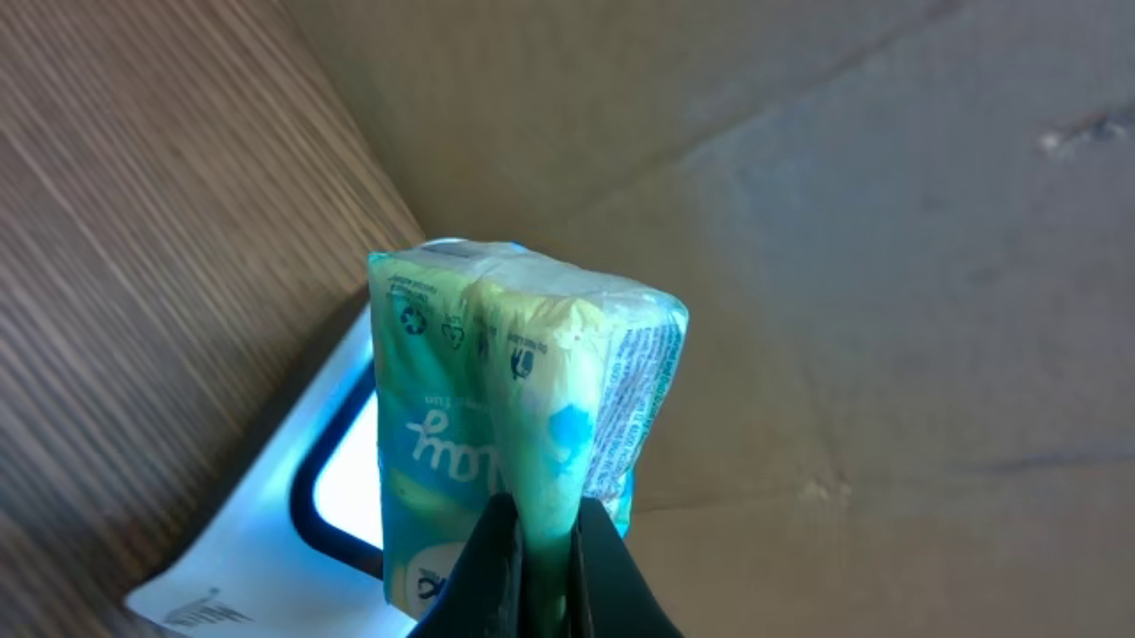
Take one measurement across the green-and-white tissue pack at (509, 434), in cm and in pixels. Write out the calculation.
Real span ≈ 4.7 cm
Endpoints: (380, 421), (640, 449)
Apparent span = √((640 − 380)² + (449 − 421)²) = 262 px
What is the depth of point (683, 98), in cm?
19.8
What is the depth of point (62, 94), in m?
0.186
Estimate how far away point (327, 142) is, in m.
0.252
